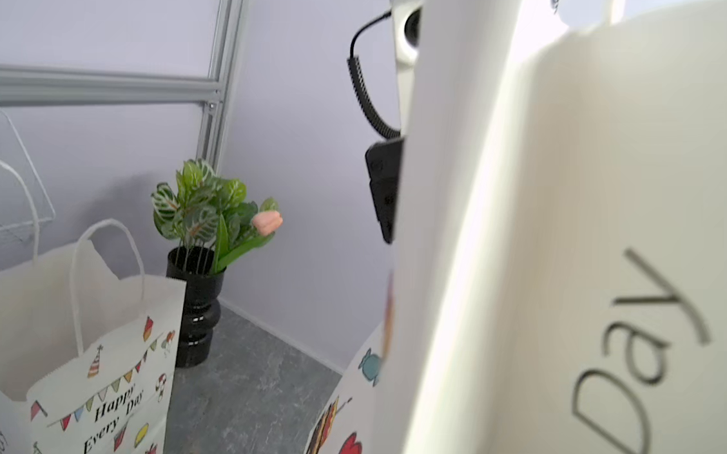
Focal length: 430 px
sensor-to-spot at pixel (285, 102) distance: 32.6 in
depth at the spot at pixel (270, 277): 35.0 in
the spot at pixel (93, 24) depth (from camera): 23.9 in
